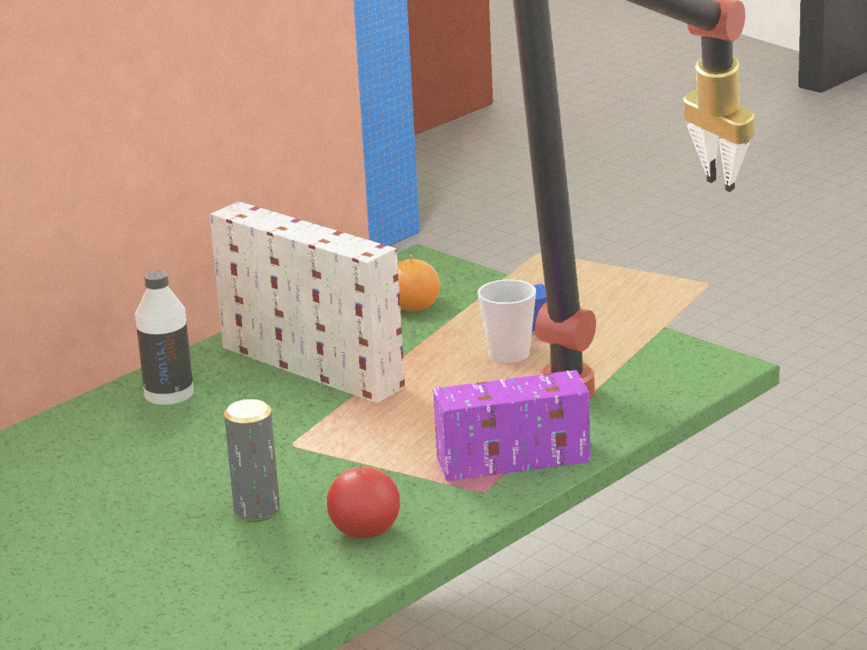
| Euclidean the cup @ (507, 318)–the can @ (251, 459) | 0.5 meters |
| the bottle @ (163, 343) len | 0.2 meters |
| length estimate for the cup @ (507, 318) | 0.1 meters |
